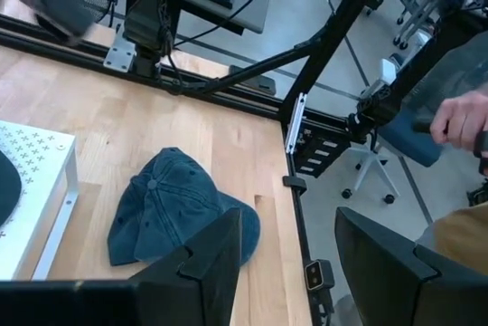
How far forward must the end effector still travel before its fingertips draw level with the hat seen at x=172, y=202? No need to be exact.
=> 31 centimeters
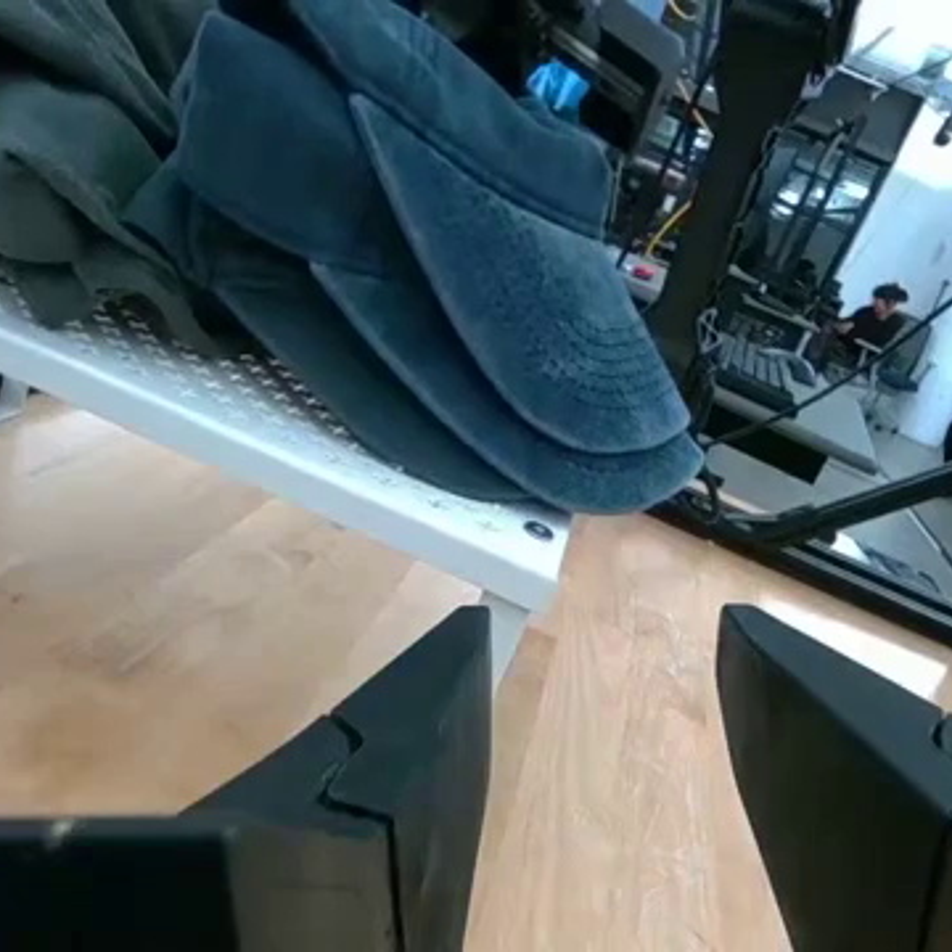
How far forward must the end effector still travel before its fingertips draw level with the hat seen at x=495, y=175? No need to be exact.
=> 17 centimeters
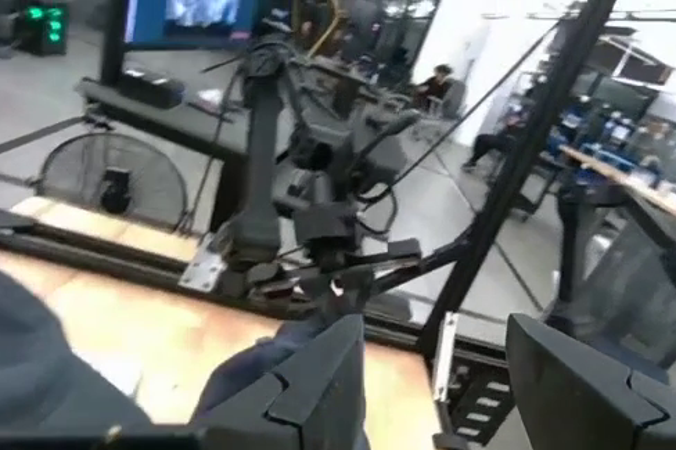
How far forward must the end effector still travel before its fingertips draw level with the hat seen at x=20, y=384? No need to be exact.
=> 12 centimeters
